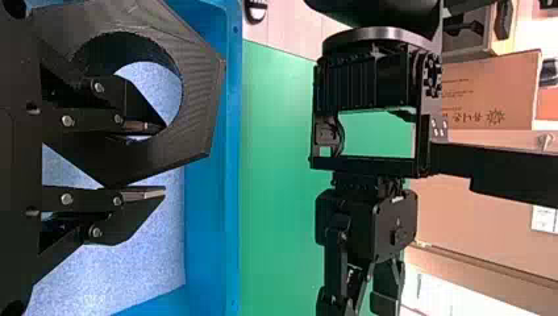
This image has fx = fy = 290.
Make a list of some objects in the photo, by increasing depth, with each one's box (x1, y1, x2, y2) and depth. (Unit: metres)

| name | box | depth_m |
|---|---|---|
| blue plastic bin | [118, 0, 242, 316] | 0.345 |
| brown cardboard box | [405, 129, 558, 316] | 1.867 |
| brown cardboard box | [442, 50, 542, 130] | 1.934 |

